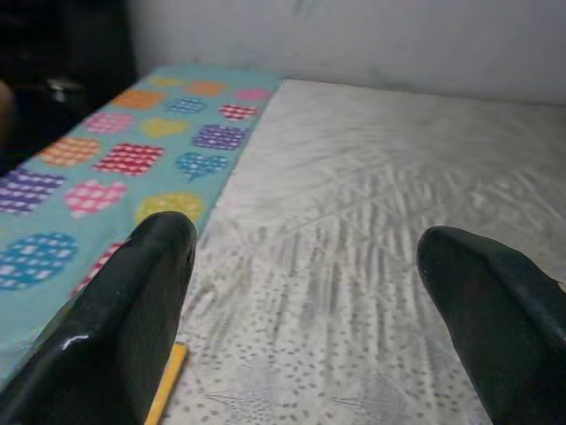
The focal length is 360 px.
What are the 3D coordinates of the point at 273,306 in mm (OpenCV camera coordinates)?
(-19, 139, 548)

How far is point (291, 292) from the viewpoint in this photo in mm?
572

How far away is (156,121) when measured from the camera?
1.014 m

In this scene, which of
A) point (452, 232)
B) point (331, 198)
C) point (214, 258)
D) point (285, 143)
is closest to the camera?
point (452, 232)

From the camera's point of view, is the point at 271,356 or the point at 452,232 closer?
the point at 452,232

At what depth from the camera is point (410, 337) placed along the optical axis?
1.694 feet

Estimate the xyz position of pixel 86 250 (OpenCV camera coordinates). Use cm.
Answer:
(-34.0, 6.1, 61.7)

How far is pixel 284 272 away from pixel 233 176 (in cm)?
31.4

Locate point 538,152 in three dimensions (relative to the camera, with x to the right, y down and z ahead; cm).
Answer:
(71.8, -17.6, 103.2)

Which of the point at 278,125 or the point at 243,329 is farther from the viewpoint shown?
the point at 278,125

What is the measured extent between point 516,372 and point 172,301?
0.237ft

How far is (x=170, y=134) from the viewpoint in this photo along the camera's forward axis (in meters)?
0.966

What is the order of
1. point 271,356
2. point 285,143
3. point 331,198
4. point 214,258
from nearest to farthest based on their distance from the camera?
point 271,356, point 214,258, point 331,198, point 285,143

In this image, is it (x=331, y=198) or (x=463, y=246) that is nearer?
(x=463, y=246)

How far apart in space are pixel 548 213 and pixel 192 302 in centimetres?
77.0

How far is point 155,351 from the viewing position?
77 mm

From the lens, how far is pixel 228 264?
2.014 feet

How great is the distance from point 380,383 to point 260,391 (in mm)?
152

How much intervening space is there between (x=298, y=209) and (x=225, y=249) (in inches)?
7.19

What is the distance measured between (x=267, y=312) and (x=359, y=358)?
144mm

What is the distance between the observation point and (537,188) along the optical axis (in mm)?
879

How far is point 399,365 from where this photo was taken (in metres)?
0.483

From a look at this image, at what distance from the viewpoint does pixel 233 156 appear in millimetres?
901
